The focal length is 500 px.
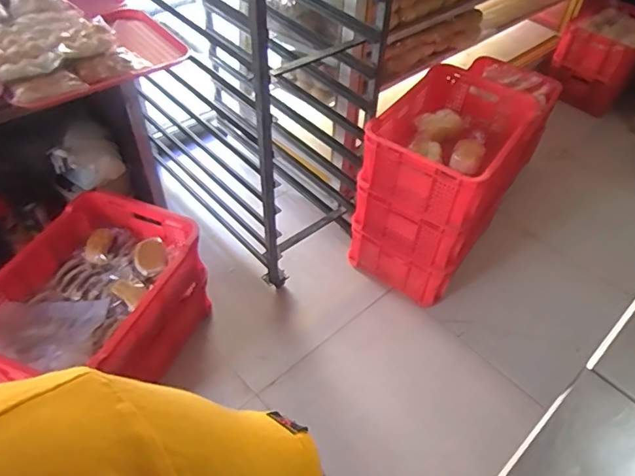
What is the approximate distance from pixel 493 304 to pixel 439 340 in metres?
0.232

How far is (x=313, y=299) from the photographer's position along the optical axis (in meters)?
1.612

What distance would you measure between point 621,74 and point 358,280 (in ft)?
5.539

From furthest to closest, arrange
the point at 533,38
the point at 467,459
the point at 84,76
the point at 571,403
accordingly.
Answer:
the point at 533,38 > the point at 467,459 > the point at 84,76 > the point at 571,403

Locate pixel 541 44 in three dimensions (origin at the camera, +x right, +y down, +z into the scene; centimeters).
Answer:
(115.7, -99.6, 252.2)

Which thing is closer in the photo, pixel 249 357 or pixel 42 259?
pixel 42 259

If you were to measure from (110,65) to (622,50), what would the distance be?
2.203 m

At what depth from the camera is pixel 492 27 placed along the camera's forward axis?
2.140m

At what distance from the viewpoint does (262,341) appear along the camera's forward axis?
1.580 m

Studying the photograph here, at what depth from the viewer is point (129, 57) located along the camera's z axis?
3.690 feet

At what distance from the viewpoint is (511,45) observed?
242.4 cm

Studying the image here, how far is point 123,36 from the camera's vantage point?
1.279m

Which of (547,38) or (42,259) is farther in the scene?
(547,38)

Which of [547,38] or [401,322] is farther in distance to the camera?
[547,38]

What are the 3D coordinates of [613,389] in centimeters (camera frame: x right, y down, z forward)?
(41.0, 21.0, 67.3)

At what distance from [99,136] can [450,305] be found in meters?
1.173

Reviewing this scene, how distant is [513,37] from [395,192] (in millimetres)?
1490

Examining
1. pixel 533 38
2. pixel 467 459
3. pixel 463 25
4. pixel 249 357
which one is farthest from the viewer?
pixel 533 38

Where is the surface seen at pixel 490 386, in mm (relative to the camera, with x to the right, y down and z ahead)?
(500, 430, 1420)

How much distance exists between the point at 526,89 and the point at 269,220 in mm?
1201

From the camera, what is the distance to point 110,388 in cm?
18.6

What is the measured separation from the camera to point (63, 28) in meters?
1.108

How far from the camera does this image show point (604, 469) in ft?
1.938
